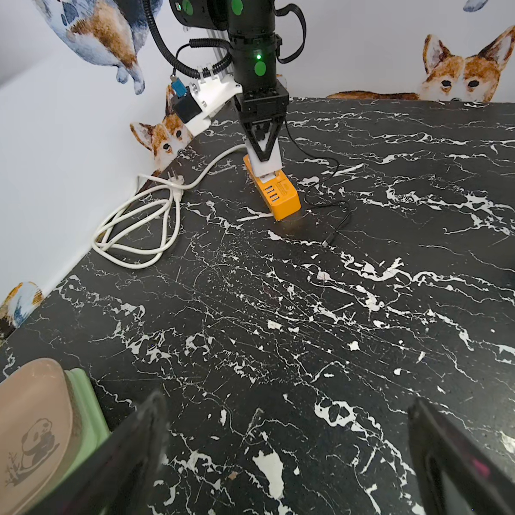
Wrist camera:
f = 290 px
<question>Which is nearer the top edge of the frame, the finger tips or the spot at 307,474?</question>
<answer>the finger tips</answer>
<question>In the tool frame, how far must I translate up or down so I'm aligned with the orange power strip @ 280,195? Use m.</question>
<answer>0.047 down</answer>
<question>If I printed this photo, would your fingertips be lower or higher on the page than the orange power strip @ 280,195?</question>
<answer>lower</answer>
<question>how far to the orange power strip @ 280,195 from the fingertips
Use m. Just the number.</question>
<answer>0.394</answer>
